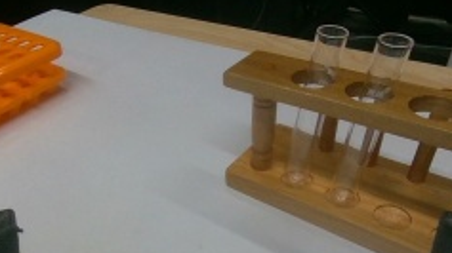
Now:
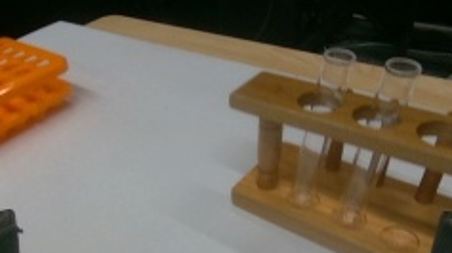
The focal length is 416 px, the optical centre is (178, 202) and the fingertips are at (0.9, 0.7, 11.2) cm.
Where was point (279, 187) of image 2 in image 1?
[272, 168]
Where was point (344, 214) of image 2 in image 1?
[337, 193]
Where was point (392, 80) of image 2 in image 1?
[384, 58]
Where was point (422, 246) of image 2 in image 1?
[414, 223]
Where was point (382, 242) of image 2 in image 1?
[375, 220]
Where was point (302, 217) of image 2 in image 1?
[295, 197]
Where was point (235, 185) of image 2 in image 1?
[229, 166]
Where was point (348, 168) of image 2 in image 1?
[341, 149]
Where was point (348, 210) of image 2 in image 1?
[341, 189]
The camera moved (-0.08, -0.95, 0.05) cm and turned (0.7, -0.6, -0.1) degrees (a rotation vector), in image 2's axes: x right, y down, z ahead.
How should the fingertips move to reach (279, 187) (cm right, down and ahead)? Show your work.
In image 1: (272, 168)
Lens distortion: small
Without the rotation = (272, 168) rotated by (-0.7, 0.6, 0.1) degrees = (277, 173)
Parallax in y = 173 − 187 = -14 px
Pixels from centre = 173 − 202 = -29 px
Depth = (focal length × move down − pixels from centre × move ahead) / parallax = (416 × (-0.95) − (-29) × 0.05) / (-14) = (-395.2 − (-1.45)) / (-14) = -393.75 / (-14) = 28.1 cm
Right of the camera = (x − centre x) × depth / focal length = (279 − 178) × 28.1 / 416 = 6.8 cm
Down from the camera = (y − centre y) × depth / focal length = (187 − 202) × 28.1 / 416 = -1.0 cm
From the fingertips = (right, down, depth) − fingertips = (6.8, -1.0, 28.1) − (0.9, 0.7, 11.2) = (5.9, -1.7, 16.9) cm
Between the fingers? no
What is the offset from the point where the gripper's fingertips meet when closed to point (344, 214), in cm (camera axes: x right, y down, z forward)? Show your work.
In image 1: (337, 193)
Lens distortion: small
Without the rotation = (337, 193) rotated by (-0.7, 0.6, 0.1) degrees = (342, 198)
Parallax in y = 198 − 214 = -16 px
Pixels from centre = 198 − 202 = -4 px
Depth = (focal length × move down − pixels from centre × move ahead) / parallax = (416 × (-0.95) − (-4) × 0.05) / (-16) = (-395.2 − (-0.2)) / (-16) = -395 / (-16) = 24.7 cm
Right of the camera = (x − centre x) × depth / focal length = (344 − 178) × 24.7 / 416 = 9.9 cm
Down from the camera = (y − centre y) × depth / focal length = (214 − 202) × 24.7 / 416 = 0.7 cm
From the fingertips = (right, down, depth) − fingertips = (9.9, 0.7, 24.7) − (0.9, 0.7, 11.2) = (9.0, 0.0, 13.5) cm
Between the fingers? no
